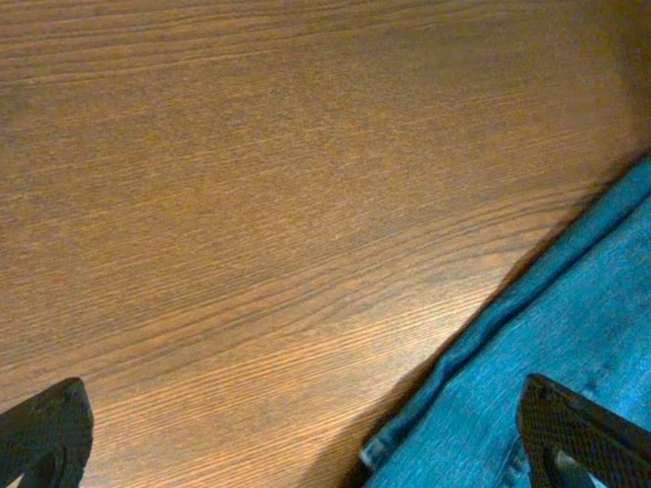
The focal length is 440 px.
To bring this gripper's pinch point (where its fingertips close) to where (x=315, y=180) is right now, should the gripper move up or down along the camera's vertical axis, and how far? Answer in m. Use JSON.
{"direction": "up", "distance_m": 0.073}

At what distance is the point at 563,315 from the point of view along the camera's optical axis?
300 millimetres

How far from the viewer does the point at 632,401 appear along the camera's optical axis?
29.6 cm

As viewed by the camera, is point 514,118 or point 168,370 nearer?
point 168,370

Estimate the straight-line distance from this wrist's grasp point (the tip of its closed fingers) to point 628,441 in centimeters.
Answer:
5.8

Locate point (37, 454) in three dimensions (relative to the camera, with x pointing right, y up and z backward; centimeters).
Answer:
(-5.1, -3.7, -7.5)

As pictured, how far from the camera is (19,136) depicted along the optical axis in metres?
0.23

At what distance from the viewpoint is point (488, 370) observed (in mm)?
283

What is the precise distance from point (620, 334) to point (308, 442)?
22.0cm

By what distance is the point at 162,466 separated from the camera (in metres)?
0.24

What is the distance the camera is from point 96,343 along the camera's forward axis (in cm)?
23.5

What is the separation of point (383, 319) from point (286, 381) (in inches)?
2.79

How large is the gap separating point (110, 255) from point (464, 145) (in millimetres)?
234

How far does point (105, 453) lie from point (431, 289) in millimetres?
215

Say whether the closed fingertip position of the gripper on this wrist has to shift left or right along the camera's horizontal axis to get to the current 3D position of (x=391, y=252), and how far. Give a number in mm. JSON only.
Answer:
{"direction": "right", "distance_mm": 46}

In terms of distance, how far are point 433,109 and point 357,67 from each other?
0.190 feet

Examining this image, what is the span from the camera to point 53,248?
0.23m

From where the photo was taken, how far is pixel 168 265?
248 mm

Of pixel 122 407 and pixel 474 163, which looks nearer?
pixel 122 407

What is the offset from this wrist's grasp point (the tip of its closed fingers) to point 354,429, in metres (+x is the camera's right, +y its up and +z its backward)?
(0.023, -0.080, -0.176)

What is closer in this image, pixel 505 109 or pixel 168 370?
pixel 168 370

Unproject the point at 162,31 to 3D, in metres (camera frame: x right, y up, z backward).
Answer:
(-0.096, 0.125, -0.253)

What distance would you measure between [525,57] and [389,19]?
0.10 m

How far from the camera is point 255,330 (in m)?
0.26

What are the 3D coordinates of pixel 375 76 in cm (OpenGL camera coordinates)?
(3.2, 10.9, -28.7)
